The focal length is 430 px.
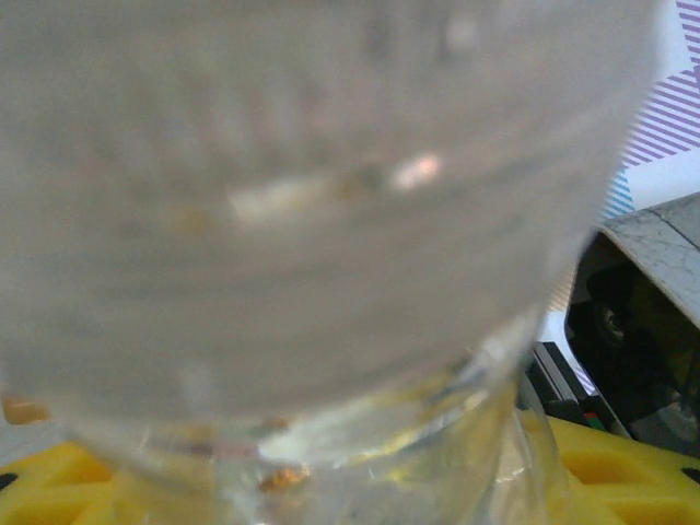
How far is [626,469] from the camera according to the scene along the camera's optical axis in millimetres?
65

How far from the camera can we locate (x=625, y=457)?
0.07 m

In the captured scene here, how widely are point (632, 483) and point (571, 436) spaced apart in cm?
1.2

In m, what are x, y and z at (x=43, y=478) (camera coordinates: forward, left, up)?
(0.061, 0.043, -0.031)

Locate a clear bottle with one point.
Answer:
[306,197]

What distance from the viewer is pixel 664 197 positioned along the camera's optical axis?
1.688 ft

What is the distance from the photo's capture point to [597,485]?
0.06 meters

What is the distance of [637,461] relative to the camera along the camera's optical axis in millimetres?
65

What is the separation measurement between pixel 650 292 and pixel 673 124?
0.57 meters

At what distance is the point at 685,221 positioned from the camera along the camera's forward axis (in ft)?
0.23

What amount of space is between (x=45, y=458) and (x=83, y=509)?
0.050 feet

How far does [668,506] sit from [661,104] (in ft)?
1.94

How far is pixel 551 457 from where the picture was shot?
6.9 cm

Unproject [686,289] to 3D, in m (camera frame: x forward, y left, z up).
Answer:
(0.063, -0.051, -0.004)

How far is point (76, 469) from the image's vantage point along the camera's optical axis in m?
0.07
